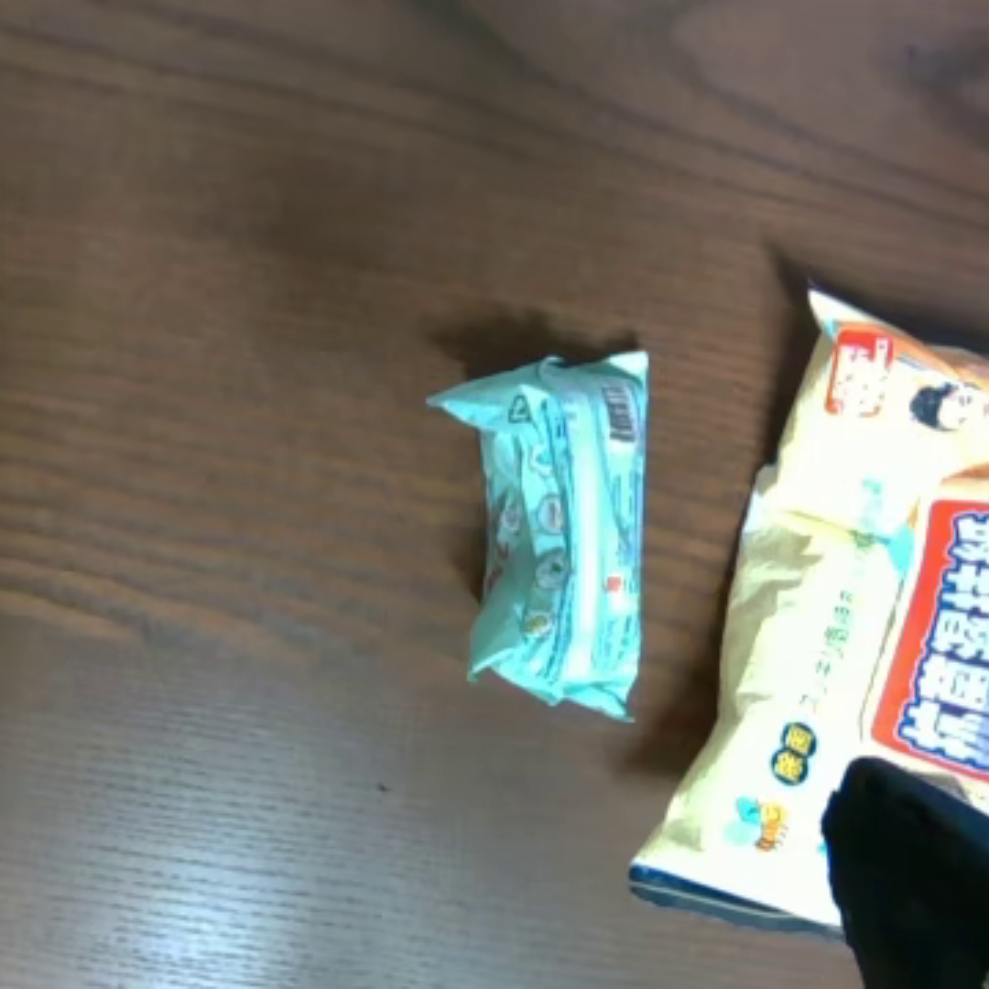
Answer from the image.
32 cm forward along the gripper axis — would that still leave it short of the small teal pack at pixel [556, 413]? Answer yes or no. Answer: No
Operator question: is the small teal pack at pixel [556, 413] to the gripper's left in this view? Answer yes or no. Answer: No
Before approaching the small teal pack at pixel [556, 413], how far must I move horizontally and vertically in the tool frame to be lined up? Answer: Right: 5.3 cm and down: 2.8 cm
